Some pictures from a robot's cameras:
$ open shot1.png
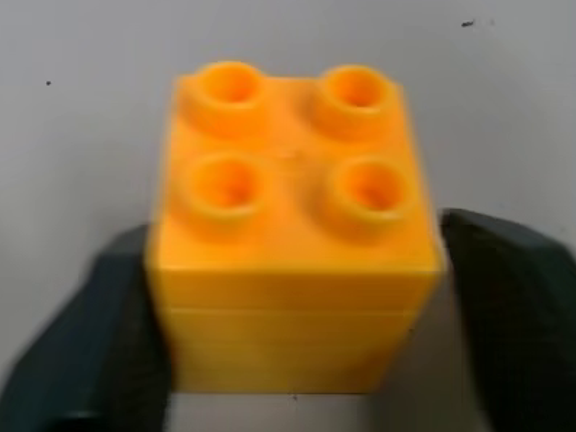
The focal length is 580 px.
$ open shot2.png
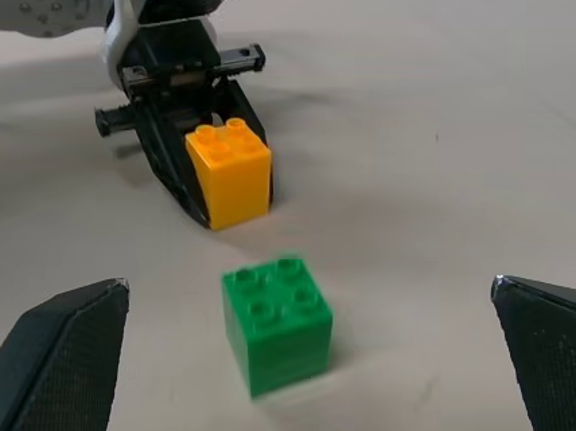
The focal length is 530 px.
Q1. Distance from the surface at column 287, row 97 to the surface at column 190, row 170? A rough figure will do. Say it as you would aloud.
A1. twelve centimetres

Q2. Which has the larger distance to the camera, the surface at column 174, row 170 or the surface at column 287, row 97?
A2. the surface at column 287, row 97

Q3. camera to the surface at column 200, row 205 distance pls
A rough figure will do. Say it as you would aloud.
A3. twenty-six centimetres

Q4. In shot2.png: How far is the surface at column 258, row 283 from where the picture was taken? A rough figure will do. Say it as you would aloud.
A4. nineteen centimetres

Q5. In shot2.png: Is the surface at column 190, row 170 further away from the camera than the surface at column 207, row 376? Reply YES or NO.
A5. YES

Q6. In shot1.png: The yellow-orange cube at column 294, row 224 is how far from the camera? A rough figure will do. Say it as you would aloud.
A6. seven centimetres

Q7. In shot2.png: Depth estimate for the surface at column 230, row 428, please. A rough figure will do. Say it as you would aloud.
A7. nineteen centimetres

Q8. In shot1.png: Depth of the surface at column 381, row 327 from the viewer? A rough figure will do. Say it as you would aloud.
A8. eight centimetres

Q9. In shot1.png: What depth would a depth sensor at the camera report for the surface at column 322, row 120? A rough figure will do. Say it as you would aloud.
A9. eight centimetres

